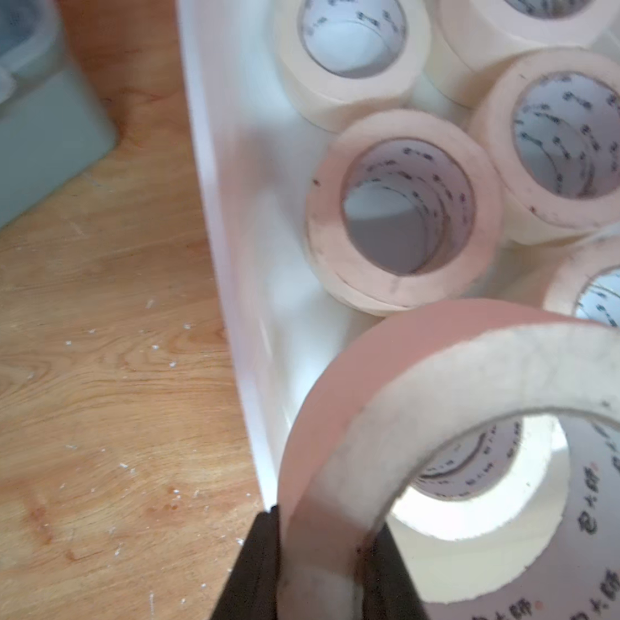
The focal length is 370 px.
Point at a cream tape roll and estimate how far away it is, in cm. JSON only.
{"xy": [566, 125], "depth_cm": 25.6}
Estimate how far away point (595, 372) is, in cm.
7.5
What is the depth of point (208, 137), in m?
0.20
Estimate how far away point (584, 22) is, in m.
0.24
